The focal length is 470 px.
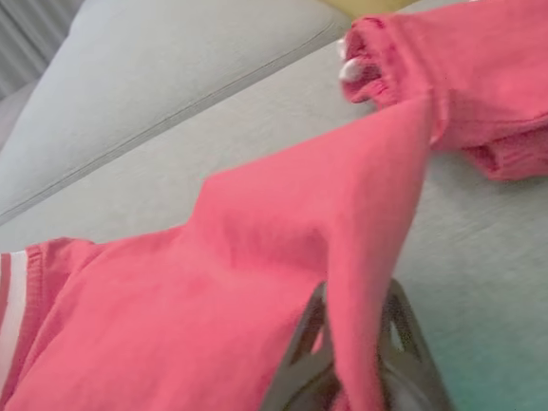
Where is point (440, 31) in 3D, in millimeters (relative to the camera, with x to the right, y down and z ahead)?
(77, -81, 217)

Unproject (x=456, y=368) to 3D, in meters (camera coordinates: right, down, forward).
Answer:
(0.059, 0.053, 0.143)

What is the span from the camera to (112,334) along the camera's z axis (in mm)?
154

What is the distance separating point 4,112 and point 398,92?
3347 millimetres

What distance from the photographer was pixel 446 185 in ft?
0.667

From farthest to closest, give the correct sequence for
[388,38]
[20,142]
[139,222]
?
[20,142] → [139,222] → [388,38]

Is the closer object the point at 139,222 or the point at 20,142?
the point at 139,222

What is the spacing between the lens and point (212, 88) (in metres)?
0.594

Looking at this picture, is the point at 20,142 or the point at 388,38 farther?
the point at 20,142

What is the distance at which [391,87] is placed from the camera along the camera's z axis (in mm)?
203

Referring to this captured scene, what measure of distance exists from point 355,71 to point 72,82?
2.178 feet

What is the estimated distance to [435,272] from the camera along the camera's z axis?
173mm

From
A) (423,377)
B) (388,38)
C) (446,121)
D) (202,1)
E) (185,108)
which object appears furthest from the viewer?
(202,1)

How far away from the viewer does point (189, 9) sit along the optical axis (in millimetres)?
858

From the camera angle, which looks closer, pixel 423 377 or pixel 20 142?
pixel 423 377

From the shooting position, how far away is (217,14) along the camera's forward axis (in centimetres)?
74.7

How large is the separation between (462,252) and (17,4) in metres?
3.723

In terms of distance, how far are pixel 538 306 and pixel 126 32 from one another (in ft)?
3.000

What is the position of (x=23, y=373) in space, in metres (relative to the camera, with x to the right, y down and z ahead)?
(-0.086, 0.059, 0.171)

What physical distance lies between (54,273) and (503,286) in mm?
183

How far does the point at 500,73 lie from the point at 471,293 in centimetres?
9.4

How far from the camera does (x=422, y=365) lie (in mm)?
72

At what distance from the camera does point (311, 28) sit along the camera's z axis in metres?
0.606
